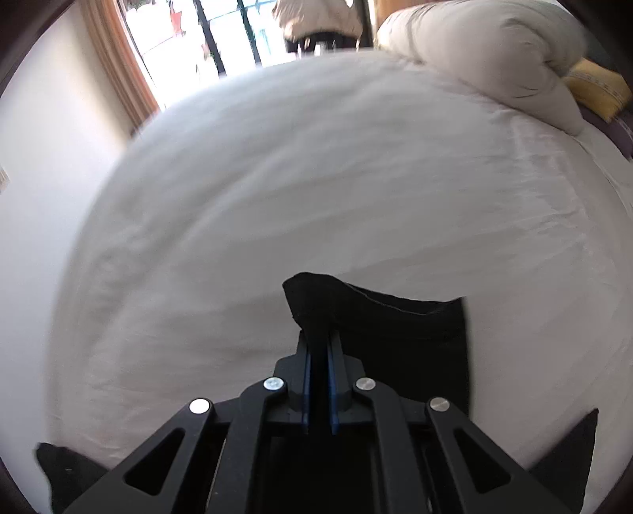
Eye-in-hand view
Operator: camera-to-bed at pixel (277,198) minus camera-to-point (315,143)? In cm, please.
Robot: -5.2 centimetres
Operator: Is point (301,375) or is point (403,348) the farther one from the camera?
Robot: Point (403,348)
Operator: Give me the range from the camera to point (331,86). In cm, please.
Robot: 46.0 centimetres
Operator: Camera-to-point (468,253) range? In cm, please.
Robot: 19.9 centimetres
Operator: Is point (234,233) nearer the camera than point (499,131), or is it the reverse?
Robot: Point (234,233)
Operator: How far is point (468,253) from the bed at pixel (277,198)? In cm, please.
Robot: 20.9 centimetres
